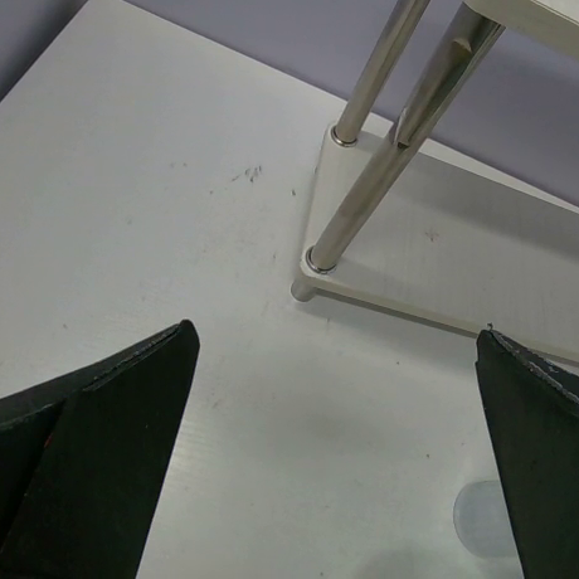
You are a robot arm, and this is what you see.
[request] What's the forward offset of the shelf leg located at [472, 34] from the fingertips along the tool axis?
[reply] About 17cm.
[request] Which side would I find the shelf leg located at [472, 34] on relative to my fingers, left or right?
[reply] Right.
